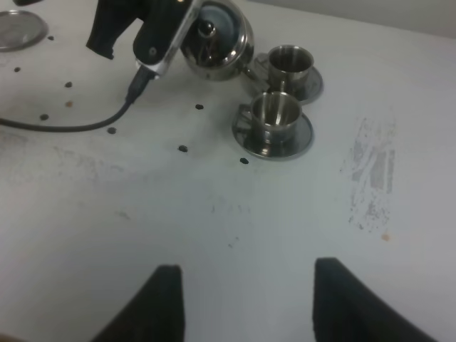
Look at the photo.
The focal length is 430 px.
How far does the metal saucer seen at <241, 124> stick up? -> 1.7cm
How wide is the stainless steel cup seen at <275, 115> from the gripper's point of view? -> 6.1cm
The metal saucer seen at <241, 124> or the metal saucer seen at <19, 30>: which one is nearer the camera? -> The metal saucer seen at <241, 124>
